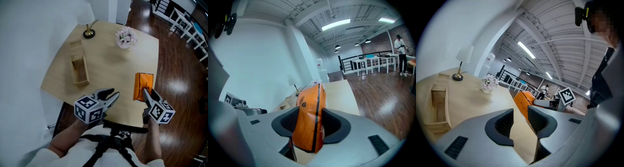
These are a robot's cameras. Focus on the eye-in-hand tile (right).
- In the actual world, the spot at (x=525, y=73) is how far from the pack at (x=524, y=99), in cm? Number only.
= 489.8
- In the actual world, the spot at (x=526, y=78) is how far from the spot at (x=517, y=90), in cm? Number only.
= 166.0
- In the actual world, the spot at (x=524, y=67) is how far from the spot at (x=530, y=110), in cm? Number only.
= 511.9
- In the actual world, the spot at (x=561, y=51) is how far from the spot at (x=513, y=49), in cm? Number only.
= 370.6
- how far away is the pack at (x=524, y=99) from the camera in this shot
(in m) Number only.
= 0.225
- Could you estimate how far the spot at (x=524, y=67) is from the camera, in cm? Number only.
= 492.8
